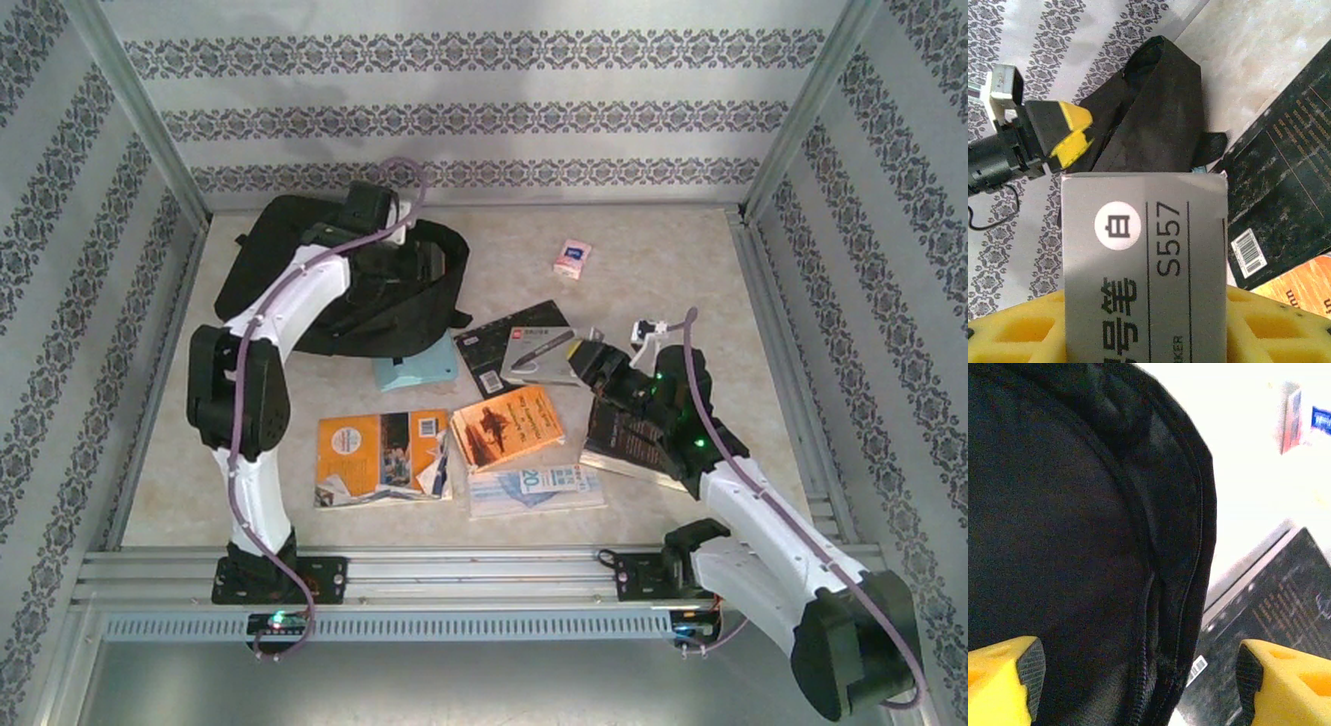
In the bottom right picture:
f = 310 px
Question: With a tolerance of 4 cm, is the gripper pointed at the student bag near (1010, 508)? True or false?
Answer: false

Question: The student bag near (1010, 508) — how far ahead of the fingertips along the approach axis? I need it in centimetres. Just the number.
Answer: 9.8

